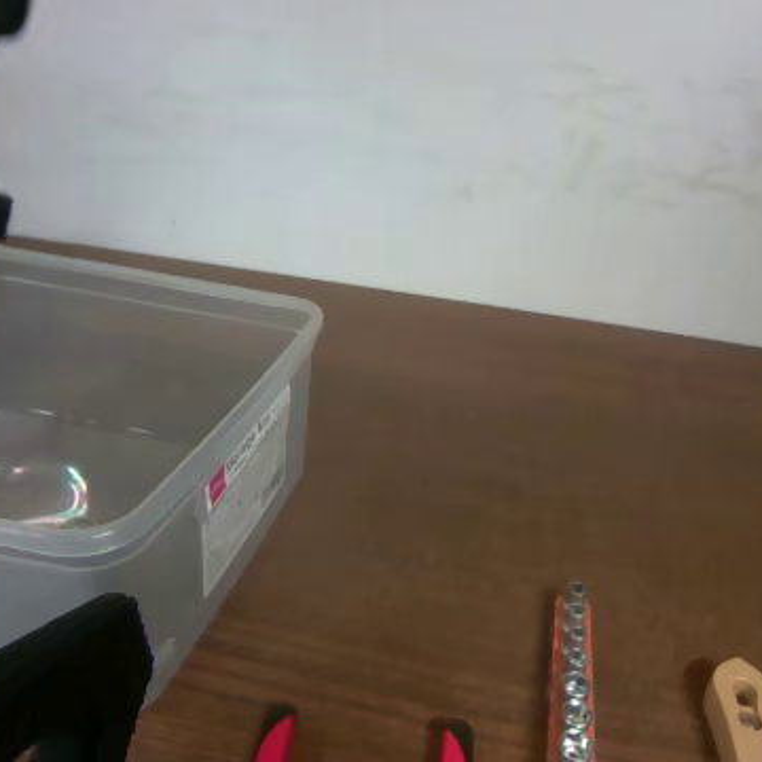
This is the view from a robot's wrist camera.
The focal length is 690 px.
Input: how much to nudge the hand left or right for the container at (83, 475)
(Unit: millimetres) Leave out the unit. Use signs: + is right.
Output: -213
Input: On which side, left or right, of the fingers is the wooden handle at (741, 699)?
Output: right
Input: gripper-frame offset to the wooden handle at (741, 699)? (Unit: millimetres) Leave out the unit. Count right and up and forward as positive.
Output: (110, -167, 131)
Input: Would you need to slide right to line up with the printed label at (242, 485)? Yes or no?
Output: No.
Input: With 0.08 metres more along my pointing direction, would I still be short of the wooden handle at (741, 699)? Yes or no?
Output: Yes.
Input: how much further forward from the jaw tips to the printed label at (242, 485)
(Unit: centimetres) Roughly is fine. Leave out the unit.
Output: 16
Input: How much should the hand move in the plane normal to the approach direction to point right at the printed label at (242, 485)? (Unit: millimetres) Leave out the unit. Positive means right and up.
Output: (-96, -85)
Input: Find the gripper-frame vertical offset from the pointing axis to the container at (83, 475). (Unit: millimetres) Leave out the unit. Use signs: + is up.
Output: -129
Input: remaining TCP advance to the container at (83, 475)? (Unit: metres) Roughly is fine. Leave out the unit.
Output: 0.24
